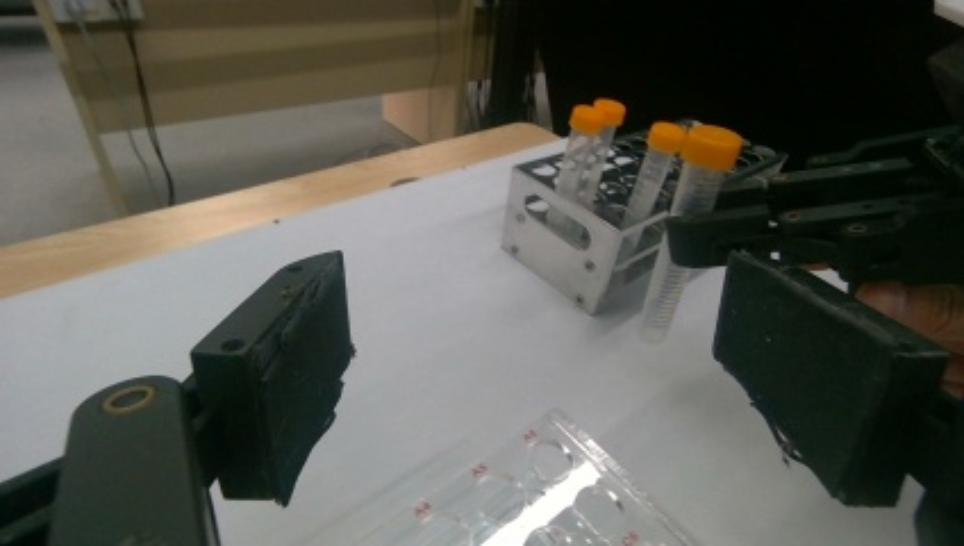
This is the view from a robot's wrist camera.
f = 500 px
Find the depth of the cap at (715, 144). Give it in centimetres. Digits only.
19.4
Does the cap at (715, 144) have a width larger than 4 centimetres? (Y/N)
N
